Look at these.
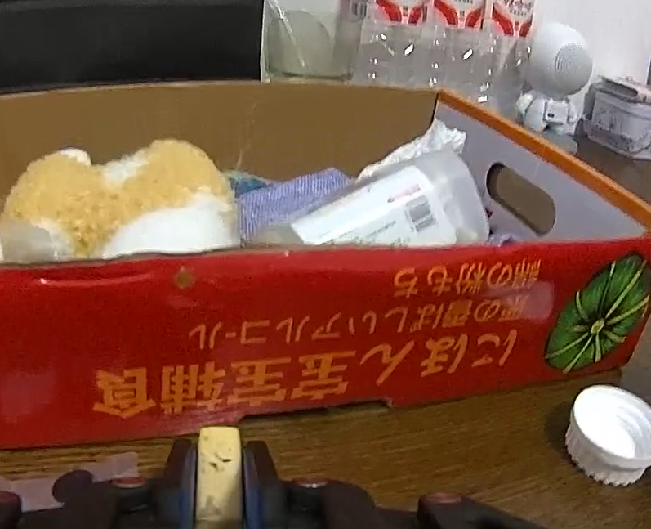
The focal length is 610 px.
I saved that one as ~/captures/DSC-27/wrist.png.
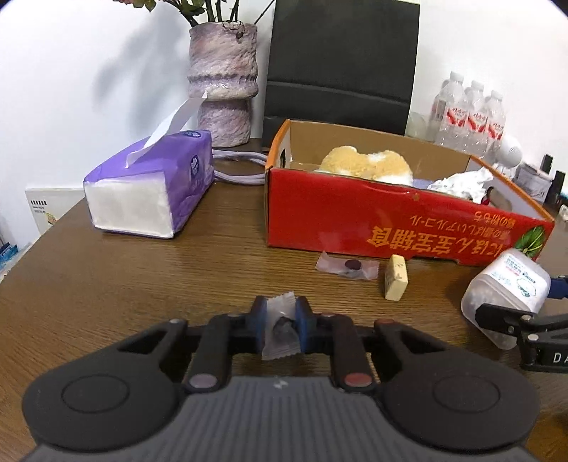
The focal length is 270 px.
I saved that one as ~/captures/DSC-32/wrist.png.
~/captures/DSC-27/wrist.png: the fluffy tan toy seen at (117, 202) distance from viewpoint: 8.8 in
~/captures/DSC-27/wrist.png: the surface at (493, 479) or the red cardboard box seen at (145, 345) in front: the red cardboard box seen at (145, 345)
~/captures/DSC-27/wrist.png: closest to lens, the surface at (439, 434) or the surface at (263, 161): the surface at (439, 434)
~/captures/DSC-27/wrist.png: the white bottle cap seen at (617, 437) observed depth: 8.4 in
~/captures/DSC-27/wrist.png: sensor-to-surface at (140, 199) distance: 8.7 in
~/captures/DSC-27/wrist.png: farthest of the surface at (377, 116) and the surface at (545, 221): the surface at (377, 116)
